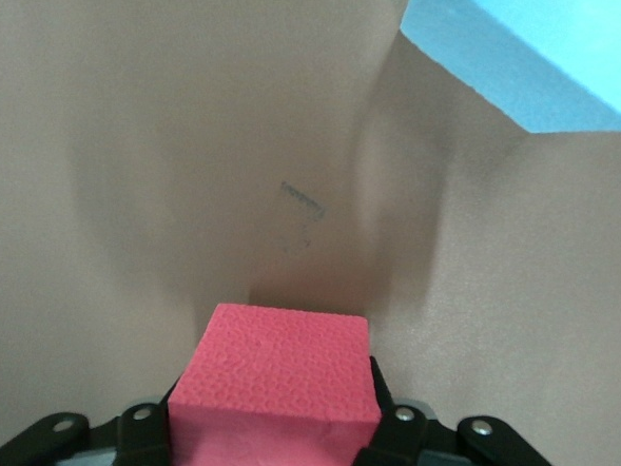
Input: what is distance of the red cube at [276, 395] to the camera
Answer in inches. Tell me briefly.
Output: In camera coordinates, the red cube at [276, 395] has a depth of 4.5 inches.
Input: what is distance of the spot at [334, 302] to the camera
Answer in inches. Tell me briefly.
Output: In camera coordinates, the spot at [334, 302] has a depth of 6.6 inches.
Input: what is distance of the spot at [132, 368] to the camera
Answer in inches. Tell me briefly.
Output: In camera coordinates, the spot at [132, 368] has a depth of 7.3 inches.
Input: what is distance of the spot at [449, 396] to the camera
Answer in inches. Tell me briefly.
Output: In camera coordinates, the spot at [449, 396] has a depth of 6.7 inches.
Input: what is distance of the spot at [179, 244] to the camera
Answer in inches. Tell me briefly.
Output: In camera coordinates, the spot at [179, 244] has a depth of 6.7 inches.
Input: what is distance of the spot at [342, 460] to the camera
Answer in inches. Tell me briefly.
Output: In camera coordinates, the spot at [342, 460] has a depth of 4.4 inches.
